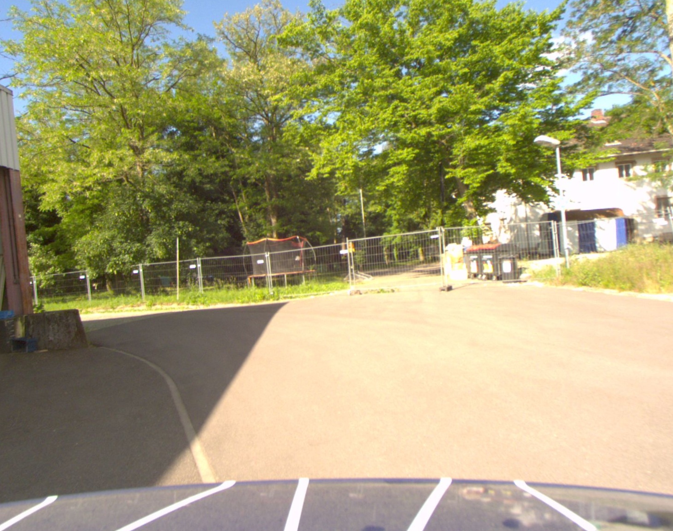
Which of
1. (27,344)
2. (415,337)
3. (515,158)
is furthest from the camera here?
(515,158)

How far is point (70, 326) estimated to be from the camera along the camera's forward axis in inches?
335

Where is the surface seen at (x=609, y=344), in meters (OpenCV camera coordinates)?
(3.69, 1.09, 6.06)

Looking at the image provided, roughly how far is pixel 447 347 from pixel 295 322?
4.90 m

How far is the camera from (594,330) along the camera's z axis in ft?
22.9

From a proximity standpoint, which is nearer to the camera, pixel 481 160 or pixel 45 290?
pixel 481 160

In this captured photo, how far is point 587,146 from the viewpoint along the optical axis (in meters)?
21.6

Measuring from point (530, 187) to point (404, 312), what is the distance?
471 inches

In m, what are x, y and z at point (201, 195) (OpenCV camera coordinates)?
(-12.71, -6.50, 38.14)

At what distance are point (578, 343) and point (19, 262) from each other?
34.7 ft

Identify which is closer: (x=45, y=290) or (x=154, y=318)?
(x=154, y=318)

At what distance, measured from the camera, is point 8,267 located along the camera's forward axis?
28.0ft

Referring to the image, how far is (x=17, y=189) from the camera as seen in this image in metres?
8.64

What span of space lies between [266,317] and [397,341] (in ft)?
18.3

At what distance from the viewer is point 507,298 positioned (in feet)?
37.4

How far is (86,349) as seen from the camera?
9.38 metres

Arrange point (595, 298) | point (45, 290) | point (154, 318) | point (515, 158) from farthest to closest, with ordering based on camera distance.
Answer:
point (45, 290) > point (515, 158) > point (154, 318) > point (595, 298)

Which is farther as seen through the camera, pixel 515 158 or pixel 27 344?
pixel 515 158

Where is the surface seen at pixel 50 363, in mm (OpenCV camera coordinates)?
(-5584, 1899, 7735)

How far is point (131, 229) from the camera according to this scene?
2051 cm

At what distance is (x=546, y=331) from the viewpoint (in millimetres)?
7146

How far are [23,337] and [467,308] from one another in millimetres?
9630

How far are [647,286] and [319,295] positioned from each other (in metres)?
10.6
